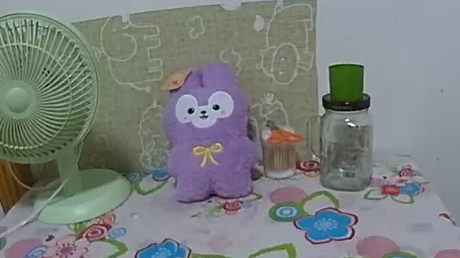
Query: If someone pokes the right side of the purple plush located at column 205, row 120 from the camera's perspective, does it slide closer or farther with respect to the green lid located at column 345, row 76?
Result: farther
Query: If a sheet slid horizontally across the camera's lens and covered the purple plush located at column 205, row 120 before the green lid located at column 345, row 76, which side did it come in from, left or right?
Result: left
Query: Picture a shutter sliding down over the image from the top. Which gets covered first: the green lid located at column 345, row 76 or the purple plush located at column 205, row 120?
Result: the green lid
